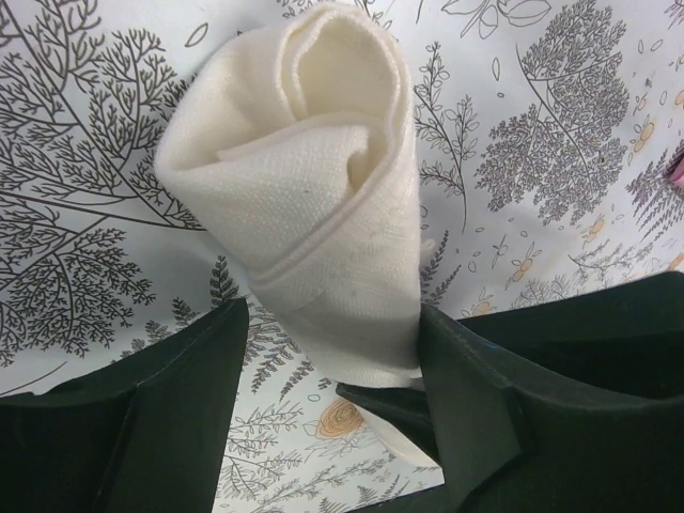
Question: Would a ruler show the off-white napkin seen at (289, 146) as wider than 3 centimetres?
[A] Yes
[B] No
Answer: A

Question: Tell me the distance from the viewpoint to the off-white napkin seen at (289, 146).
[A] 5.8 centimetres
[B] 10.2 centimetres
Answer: B

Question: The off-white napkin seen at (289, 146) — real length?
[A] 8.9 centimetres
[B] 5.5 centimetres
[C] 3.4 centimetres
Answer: A

